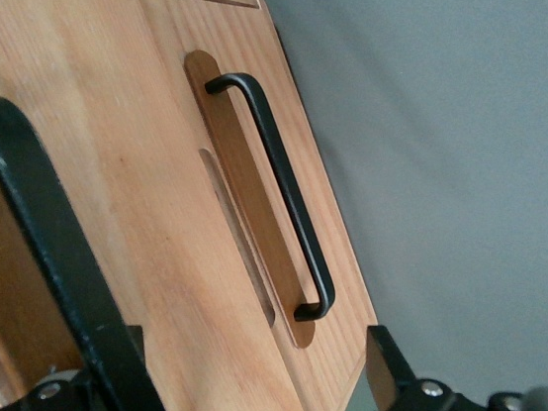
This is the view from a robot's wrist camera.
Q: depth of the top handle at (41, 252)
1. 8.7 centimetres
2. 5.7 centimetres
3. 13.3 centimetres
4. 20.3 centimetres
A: 1
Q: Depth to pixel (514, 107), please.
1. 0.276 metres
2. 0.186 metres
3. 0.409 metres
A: 1
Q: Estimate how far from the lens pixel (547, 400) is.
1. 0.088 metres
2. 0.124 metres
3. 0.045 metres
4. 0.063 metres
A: 1
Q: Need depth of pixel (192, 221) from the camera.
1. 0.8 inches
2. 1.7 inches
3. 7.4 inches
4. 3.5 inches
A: 3
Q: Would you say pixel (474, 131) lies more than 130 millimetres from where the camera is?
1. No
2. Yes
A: 2
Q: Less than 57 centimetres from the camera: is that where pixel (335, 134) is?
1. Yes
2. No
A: 1
